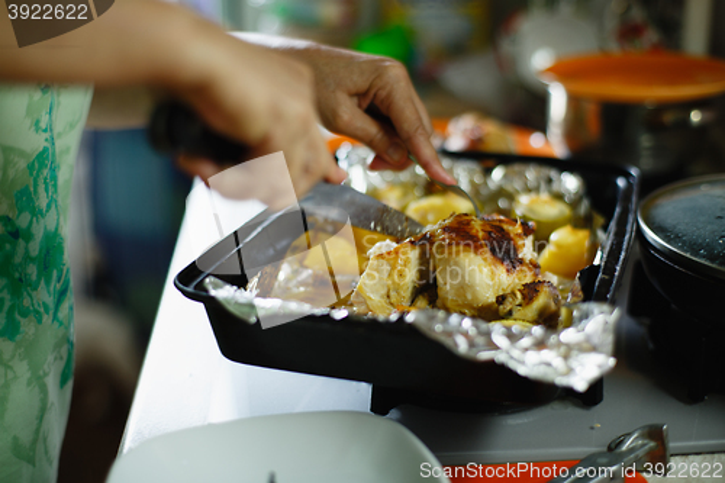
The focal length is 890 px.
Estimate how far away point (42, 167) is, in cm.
102.3
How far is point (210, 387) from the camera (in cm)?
106.2
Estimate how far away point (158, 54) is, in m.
0.723
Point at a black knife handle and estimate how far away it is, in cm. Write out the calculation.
Position in the image: (190, 135)
Opposite edges: (151, 118), (245, 158)
Span in pixels = √((245 − 151)² + (158 − 118)²) = 102 px
True span ≈ 8.5 cm
Depth = focal length × true span / span in pixels = 890 × 8.5 / 102 = 74.2 cm
